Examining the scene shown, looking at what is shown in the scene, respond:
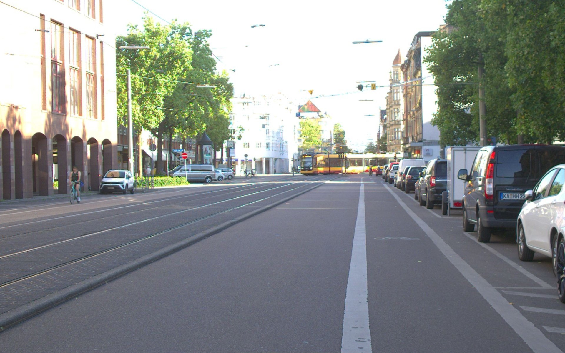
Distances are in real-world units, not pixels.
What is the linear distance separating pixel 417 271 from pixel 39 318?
6037mm

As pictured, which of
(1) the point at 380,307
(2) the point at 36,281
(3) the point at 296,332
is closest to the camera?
(3) the point at 296,332

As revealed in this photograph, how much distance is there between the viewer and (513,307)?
1055cm

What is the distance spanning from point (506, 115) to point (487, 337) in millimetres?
46563

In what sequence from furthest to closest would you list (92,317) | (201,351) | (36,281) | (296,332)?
1. (36,281)
2. (92,317)
3. (296,332)
4. (201,351)

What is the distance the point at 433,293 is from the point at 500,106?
44117 millimetres

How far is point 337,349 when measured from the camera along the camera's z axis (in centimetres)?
826

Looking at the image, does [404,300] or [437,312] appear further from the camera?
[404,300]

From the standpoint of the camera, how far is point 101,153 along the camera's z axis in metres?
69.0

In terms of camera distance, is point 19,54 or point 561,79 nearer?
point 561,79

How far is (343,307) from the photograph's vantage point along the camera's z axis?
420 inches

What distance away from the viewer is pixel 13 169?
51.8 m

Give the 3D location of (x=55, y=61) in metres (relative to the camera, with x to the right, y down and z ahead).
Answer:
(-12.97, -6.35, 58.01)

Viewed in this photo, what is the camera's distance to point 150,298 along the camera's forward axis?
11.3 meters

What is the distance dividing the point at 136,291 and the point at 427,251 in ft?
22.1

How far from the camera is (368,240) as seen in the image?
19.4m

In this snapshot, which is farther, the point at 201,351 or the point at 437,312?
the point at 437,312

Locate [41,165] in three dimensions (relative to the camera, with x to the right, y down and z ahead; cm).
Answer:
(-1297, -39, 5454)

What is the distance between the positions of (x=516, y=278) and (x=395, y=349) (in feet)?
17.7

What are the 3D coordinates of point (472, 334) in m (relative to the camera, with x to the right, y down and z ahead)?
(1.70, 1.42, 8.91)

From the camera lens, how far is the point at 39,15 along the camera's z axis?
54918 millimetres

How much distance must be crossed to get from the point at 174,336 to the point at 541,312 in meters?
3.79

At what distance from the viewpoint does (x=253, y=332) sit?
9093mm
